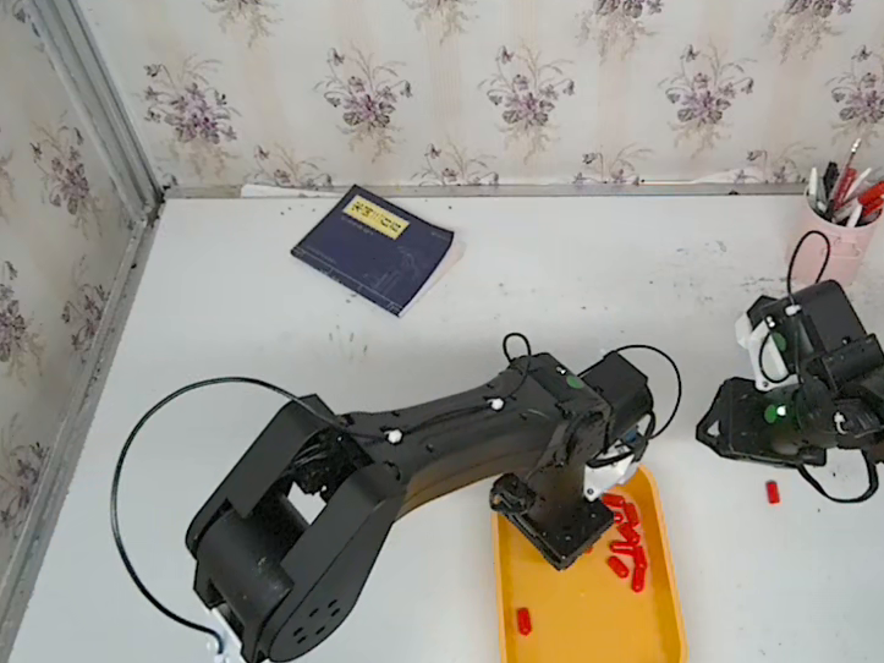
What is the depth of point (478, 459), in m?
0.591
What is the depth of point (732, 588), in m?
0.885
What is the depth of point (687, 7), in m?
1.076
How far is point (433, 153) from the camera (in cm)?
122.5
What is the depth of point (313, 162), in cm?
123.6
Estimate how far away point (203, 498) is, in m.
0.524
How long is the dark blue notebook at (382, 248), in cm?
18.3
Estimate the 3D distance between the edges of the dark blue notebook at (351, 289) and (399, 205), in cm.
12.8
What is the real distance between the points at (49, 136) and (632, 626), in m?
0.853
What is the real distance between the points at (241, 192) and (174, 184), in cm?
10.2
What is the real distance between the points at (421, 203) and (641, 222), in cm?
30.0
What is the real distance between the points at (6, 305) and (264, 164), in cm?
38.2
